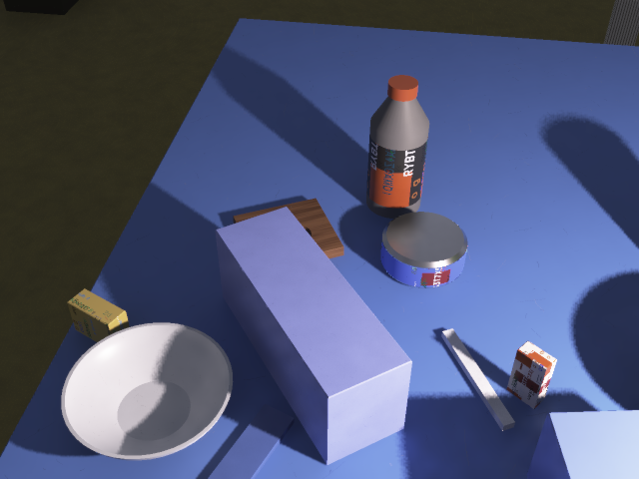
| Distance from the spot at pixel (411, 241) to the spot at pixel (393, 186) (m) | 0.08 |
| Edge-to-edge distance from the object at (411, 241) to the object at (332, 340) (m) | 0.09 |
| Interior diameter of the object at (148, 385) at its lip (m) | 0.13 |
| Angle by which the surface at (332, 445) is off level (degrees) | 90 |
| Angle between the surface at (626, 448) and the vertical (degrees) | 90 |
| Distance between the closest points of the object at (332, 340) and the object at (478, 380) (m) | 0.08 |
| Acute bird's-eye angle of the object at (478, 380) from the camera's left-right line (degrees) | 70 |
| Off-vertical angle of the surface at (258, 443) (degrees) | 90 |
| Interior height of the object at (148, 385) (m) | 0.03 |
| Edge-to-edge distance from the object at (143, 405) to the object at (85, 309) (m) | 0.01 |
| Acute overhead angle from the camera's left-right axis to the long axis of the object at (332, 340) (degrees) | 62 |
